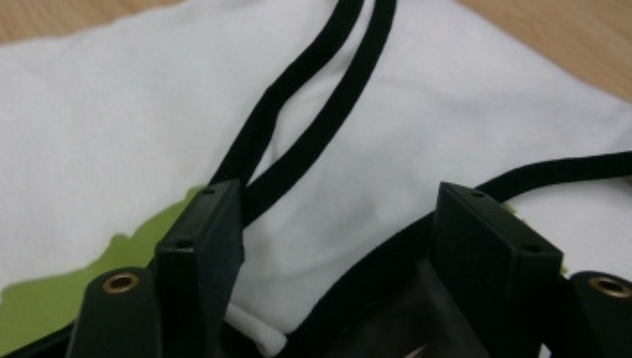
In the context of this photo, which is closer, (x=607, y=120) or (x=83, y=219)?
(x=83, y=219)

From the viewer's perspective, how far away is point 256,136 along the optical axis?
130mm

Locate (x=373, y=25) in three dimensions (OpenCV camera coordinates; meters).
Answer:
(0.022, -0.060, 0.154)

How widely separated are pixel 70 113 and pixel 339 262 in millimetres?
99

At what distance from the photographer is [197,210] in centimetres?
7.8

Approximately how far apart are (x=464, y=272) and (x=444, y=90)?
0.286 ft

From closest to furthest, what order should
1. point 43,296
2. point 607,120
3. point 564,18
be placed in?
point 43,296, point 607,120, point 564,18

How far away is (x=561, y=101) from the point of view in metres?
0.15

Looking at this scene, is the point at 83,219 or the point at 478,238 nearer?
the point at 478,238

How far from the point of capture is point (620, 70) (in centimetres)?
19.0

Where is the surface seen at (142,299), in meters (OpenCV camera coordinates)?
(-0.027, 0.019, 0.060)

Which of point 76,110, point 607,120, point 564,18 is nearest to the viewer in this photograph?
point 76,110

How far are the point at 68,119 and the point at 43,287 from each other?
0.182ft

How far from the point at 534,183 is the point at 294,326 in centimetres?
9.4

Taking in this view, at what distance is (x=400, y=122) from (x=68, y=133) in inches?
4.35

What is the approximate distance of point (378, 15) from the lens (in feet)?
0.51

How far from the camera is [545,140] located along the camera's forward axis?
142mm

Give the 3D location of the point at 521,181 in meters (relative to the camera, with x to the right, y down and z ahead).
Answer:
(0.069, 0.001, 0.134)

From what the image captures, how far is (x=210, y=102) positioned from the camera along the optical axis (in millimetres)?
135

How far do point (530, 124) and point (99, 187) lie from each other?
0.15m

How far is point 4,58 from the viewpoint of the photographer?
0.433 feet

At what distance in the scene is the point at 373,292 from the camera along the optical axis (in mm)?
108

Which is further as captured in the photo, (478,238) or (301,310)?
(301,310)
